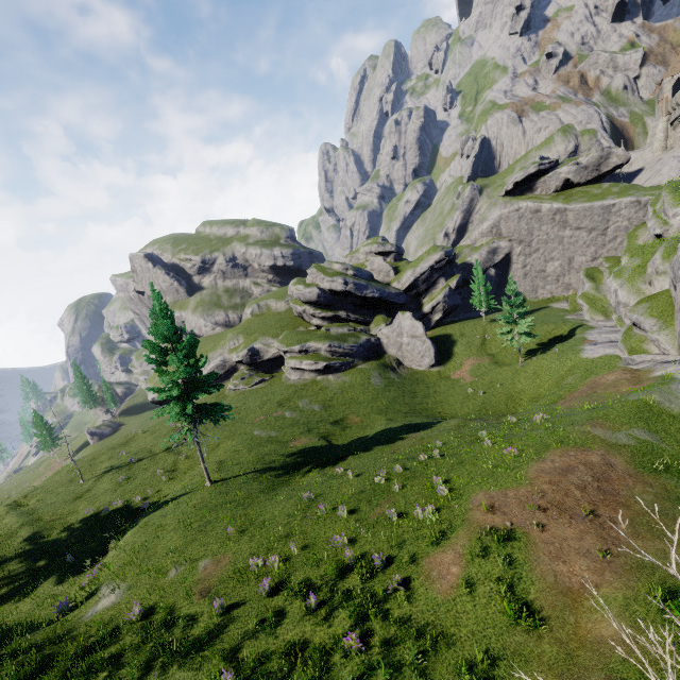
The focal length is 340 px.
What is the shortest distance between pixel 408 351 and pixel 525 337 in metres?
16.1

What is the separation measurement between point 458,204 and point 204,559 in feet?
253

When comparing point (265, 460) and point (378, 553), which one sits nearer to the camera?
point (378, 553)

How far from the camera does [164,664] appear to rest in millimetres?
12875

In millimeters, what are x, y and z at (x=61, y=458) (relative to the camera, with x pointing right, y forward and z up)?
(-56396, 68750, -23955)

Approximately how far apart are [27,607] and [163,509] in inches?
314

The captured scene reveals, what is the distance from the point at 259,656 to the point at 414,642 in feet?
18.8

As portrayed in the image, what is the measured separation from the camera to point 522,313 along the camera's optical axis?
40.5 m

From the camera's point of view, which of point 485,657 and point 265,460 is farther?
point 265,460

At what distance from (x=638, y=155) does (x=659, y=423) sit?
7072 cm

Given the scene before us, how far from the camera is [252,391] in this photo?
48219mm

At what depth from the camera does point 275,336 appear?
55500 mm

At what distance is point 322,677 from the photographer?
11148 mm

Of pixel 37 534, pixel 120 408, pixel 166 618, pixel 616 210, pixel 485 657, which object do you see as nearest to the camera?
pixel 485 657

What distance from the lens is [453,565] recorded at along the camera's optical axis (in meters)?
13.3

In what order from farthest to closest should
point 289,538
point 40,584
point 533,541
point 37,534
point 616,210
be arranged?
point 616,210, point 37,534, point 40,584, point 289,538, point 533,541

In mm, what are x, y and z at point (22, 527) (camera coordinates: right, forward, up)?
(-25638, 27484, -15159)

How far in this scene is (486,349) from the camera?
4947 cm

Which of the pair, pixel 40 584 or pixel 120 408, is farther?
pixel 120 408

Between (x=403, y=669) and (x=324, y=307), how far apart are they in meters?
47.2

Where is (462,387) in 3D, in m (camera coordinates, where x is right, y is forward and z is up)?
(15.51, 42.97, -5.98)

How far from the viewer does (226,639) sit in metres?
13.2

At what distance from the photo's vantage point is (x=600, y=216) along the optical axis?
51094mm
